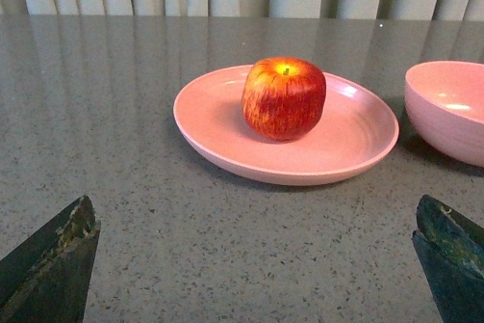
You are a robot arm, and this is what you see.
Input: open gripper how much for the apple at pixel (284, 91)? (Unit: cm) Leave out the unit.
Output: 6.6
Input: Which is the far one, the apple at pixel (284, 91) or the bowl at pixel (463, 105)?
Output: bowl
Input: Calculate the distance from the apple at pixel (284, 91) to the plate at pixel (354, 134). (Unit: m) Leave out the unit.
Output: 0.092
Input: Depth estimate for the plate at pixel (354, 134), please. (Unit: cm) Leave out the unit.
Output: 34.5
